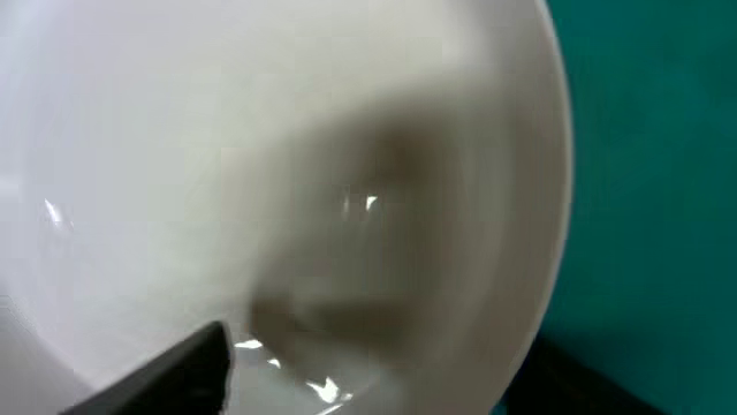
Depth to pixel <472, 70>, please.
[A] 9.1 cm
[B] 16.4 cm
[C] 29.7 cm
[A] 9.1 cm
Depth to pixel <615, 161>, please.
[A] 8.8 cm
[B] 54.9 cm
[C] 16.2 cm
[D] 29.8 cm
[A] 8.8 cm
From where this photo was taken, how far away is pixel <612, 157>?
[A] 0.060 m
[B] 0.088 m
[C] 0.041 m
[B] 0.088 m
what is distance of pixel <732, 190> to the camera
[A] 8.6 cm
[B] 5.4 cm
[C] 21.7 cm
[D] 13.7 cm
[A] 8.6 cm
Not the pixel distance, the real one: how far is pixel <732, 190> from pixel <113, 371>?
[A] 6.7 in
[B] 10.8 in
[A] 6.7 in
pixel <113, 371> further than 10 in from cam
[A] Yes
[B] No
[B] No
